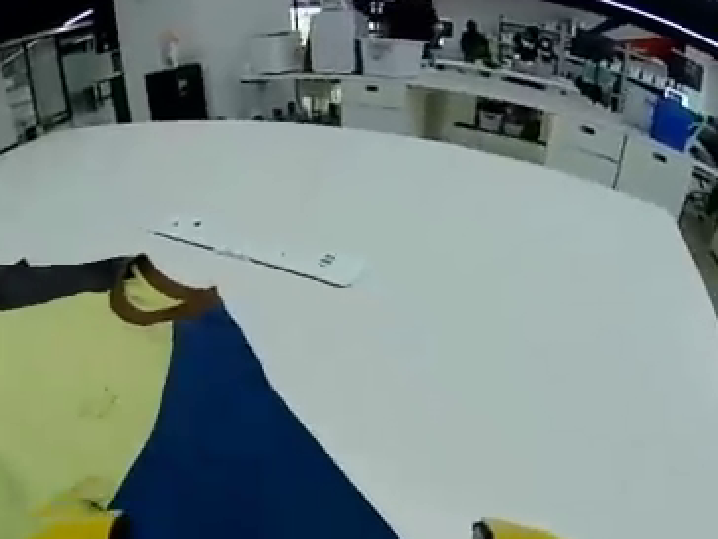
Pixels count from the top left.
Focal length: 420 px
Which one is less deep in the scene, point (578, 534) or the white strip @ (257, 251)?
Point (578, 534) is the nearer one.
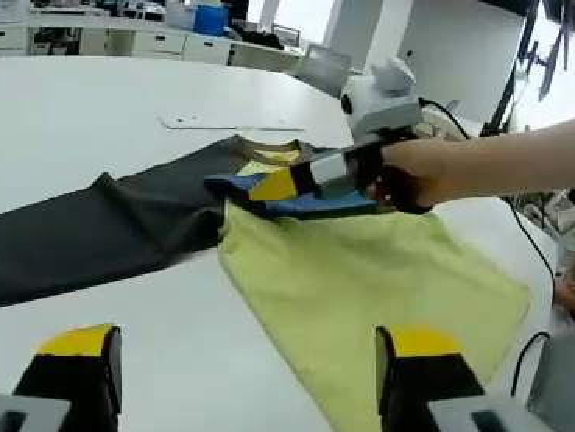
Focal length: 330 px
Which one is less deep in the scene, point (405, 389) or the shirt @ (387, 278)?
Point (405, 389) is the nearer one.
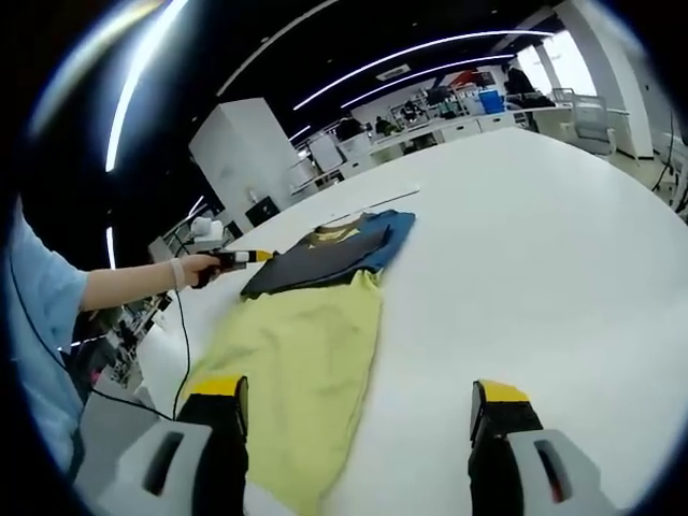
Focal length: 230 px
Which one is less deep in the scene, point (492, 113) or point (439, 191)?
Point (439, 191) is the nearer one.
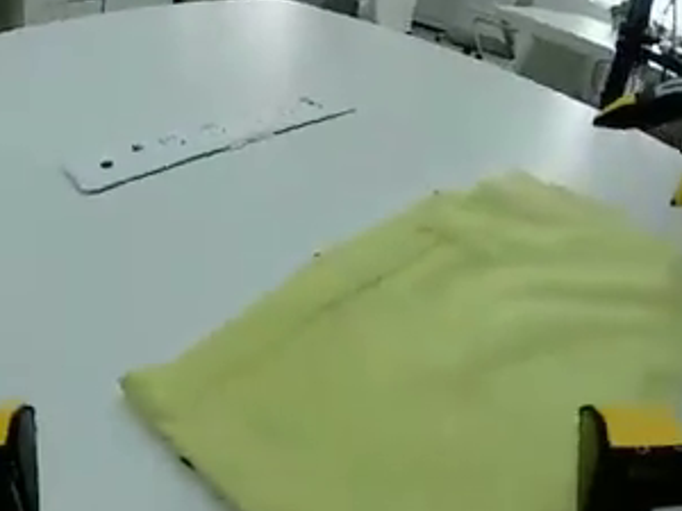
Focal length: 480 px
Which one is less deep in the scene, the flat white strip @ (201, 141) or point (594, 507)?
Point (594, 507) is the nearer one.
